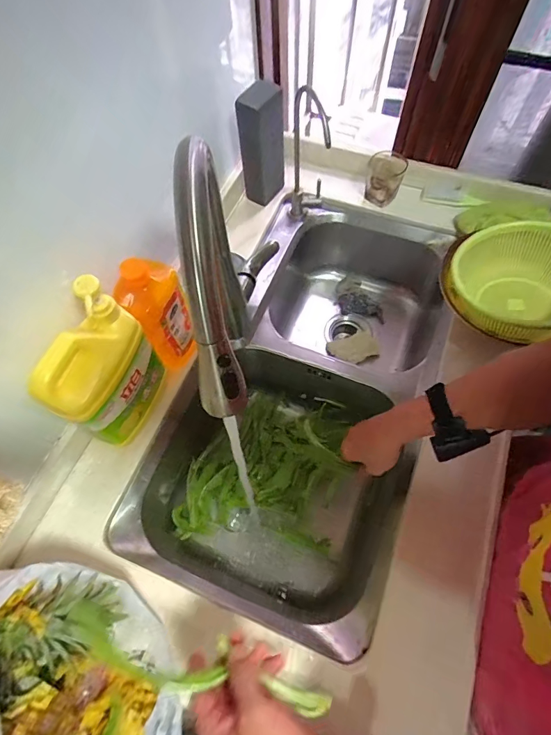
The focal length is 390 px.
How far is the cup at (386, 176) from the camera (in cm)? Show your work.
Edge pixels: (394, 152), (372, 204)
Physical size ≈ 11.1 cm
Apparent size = √((394 - 372)² + (204 - 152)²) = 56 px
Distance = focal length × physical size / apparent size = 390 × 11.1 / 56 = 77.3 cm
